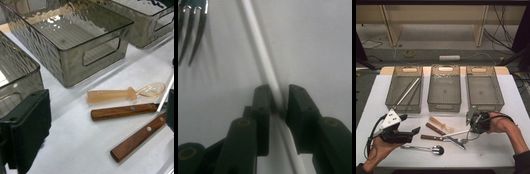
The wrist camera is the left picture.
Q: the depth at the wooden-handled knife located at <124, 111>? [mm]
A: 224 mm
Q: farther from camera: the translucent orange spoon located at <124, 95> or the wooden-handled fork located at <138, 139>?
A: The translucent orange spoon
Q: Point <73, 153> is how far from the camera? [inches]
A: 7.7 in
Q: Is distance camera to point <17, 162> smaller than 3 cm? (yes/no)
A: No
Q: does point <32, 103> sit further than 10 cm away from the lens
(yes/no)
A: No
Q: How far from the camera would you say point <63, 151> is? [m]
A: 0.196 m
